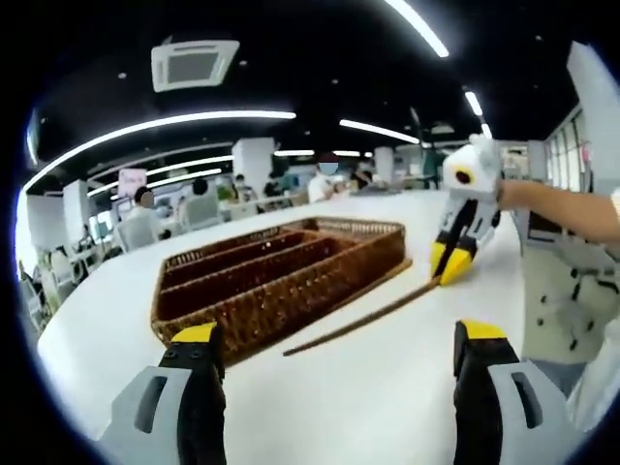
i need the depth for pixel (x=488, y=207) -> 20.4 centimeters.
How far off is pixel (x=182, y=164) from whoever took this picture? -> Looks like 348.6 centimeters.
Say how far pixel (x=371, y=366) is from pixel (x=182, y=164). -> The distance is about 501.7 centimeters.
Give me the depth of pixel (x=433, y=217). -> Around 57.4 centimeters.
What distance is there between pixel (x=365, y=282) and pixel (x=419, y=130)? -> Looks like 194.4 centimeters.
